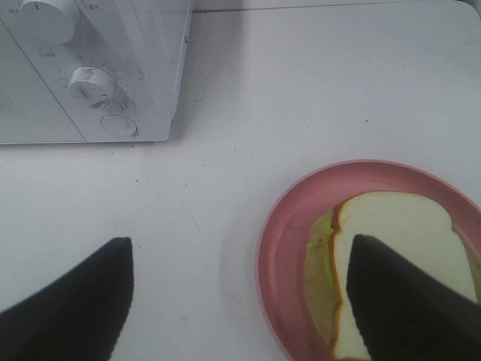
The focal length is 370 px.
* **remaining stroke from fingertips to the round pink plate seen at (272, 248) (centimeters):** 19.3
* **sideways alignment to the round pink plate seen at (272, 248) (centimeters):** 3.3 right
